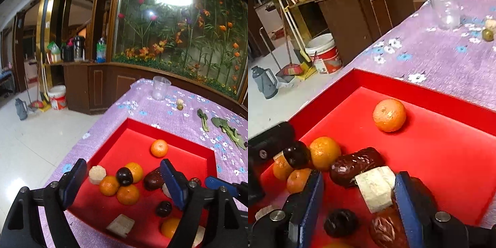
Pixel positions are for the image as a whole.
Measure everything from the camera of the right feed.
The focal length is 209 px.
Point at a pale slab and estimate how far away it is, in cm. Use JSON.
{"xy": [376, 188], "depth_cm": 15.7}
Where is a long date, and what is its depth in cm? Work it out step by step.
Location: (358, 164)
Opposite edges: (333, 182), (377, 150)
Span in pixels = √((377 − 333)² + (182 − 150)²) = 54 px
True span ≈ 5.1 cm
Distance = focal length × true span ÷ span in pixels = 209 × 5.1 ÷ 54 = 19.7 cm
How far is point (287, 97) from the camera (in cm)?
195.2
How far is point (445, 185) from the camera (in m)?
0.171
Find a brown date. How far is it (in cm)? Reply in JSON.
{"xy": [392, 234], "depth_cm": 13.1}
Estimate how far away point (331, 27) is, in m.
1.614
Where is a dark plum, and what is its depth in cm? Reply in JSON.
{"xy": [341, 223], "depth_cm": 15.6}
